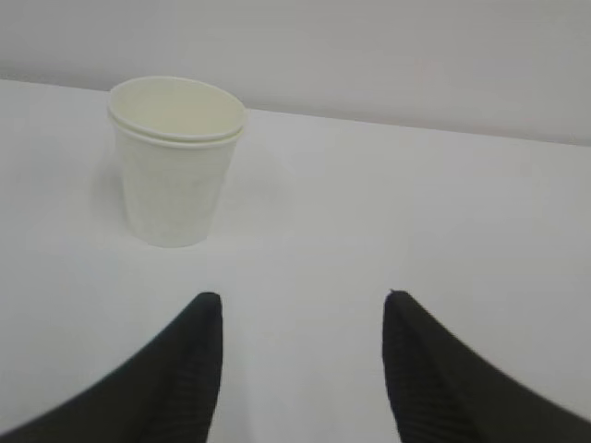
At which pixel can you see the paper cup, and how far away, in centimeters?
(175, 161), 23.8 centimeters

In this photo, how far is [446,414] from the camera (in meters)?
0.076

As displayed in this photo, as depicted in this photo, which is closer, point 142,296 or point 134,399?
point 134,399

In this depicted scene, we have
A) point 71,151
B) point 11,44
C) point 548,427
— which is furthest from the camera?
point 11,44

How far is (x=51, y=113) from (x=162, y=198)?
0.183 m

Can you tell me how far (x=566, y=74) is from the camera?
20.99 inches

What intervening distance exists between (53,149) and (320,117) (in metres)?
0.258

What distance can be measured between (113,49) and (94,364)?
0.316 meters

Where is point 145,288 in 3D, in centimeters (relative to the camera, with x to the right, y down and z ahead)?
(-8.3, 4.5, 25.1)

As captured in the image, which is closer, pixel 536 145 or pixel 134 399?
pixel 134 399

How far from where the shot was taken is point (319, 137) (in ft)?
1.457

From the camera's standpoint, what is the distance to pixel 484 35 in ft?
1.580

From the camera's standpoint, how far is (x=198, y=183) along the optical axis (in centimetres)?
25.2

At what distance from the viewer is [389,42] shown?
469 mm

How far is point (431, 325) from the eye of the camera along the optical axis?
97 mm

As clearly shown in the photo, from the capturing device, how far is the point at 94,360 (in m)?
0.211

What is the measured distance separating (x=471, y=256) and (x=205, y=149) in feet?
0.712

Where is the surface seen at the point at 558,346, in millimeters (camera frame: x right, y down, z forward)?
(163, 87, 286)
